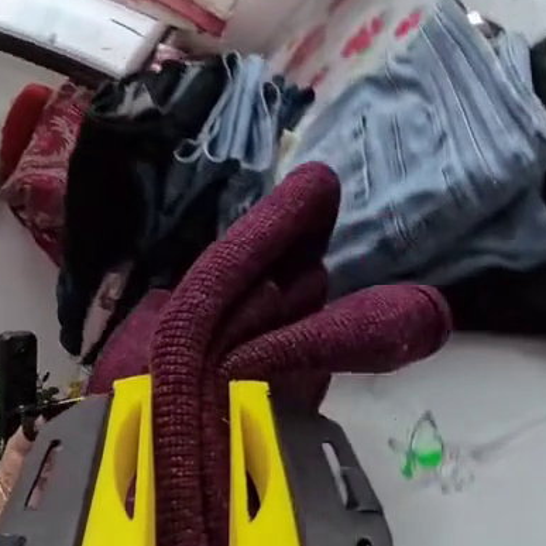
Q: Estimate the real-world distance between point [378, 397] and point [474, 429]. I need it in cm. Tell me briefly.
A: 11.6cm
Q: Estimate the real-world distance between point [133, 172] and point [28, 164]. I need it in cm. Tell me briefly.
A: 113.8cm
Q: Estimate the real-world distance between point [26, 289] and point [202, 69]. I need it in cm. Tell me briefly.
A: 149.0cm
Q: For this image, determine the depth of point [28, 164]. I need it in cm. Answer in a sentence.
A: It's roughly 140.1cm from the lens.
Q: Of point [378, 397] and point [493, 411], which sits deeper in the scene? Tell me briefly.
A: Point [378, 397].
